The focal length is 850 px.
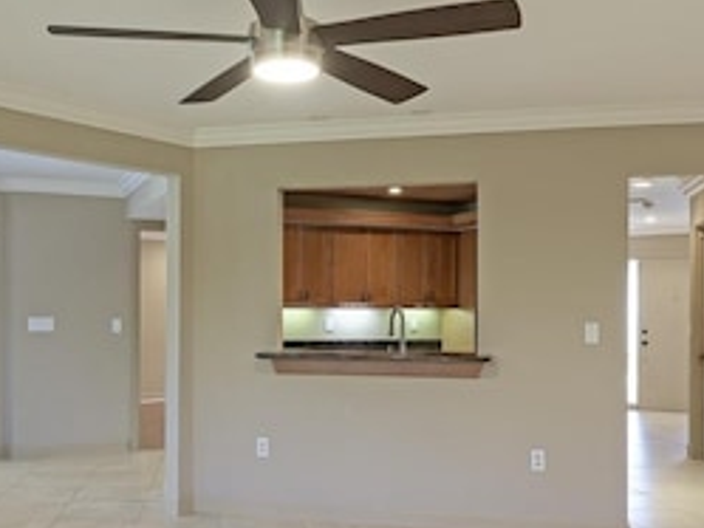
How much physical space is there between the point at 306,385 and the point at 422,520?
106 cm

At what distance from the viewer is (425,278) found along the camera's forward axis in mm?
7980

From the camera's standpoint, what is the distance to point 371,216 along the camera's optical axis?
7.76 meters

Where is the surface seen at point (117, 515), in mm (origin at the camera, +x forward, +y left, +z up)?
(5174, 1491, -1595)

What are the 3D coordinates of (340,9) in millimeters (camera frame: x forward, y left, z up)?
(3222, 52, 940)

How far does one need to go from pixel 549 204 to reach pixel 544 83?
85 cm

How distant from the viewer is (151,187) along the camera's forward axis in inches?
279

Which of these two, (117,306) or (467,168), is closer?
(467,168)

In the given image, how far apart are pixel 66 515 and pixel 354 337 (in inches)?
144

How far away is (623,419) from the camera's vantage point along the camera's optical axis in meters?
4.77

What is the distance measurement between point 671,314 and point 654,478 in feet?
16.3

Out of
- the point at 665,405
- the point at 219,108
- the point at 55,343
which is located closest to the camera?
the point at 219,108

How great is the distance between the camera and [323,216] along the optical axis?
759 cm

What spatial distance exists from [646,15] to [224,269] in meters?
2.91

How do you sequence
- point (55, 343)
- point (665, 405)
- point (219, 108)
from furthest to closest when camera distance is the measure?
point (665, 405), point (55, 343), point (219, 108)

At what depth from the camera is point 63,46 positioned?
3.62 m

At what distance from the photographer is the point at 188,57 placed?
12.4 feet

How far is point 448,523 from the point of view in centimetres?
492

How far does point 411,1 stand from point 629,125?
211 centimetres

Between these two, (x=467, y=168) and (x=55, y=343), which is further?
(x=55, y=343)

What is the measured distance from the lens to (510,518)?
15.9 feet

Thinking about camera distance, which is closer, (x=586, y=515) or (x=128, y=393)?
(x=586, y=515)

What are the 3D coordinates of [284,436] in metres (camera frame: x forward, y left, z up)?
(5.18, 0.43, -1.08)
